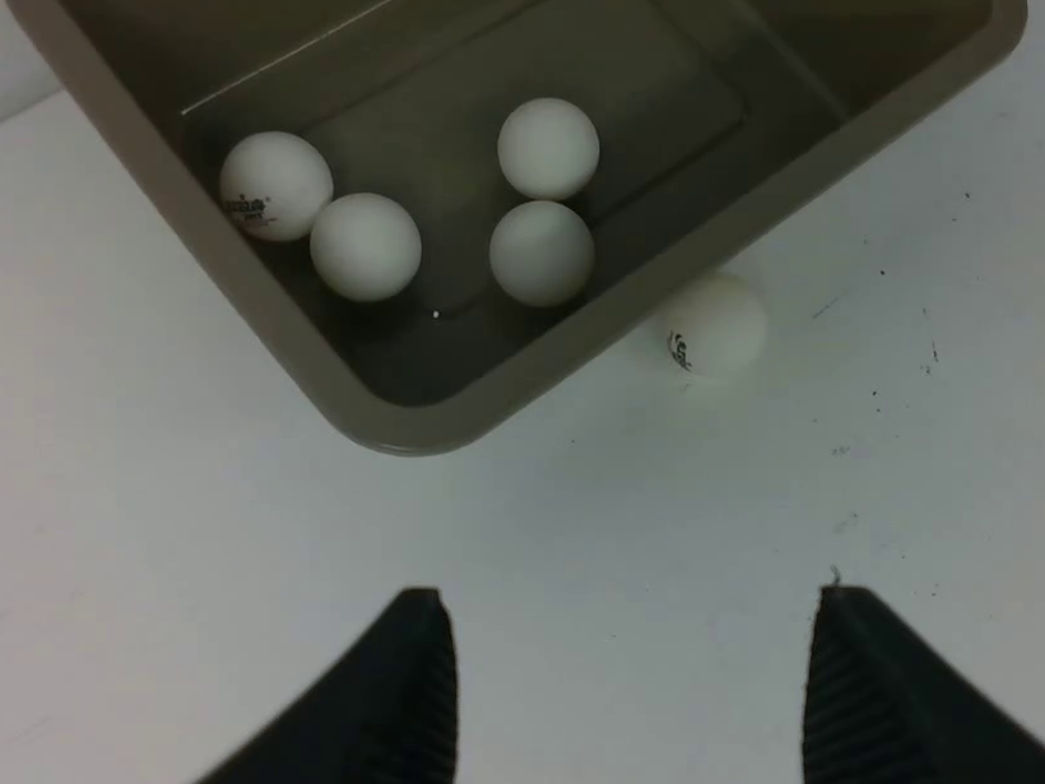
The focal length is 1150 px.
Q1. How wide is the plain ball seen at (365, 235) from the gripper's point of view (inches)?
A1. 1.6 in

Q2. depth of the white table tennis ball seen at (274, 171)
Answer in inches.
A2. 16.1 in

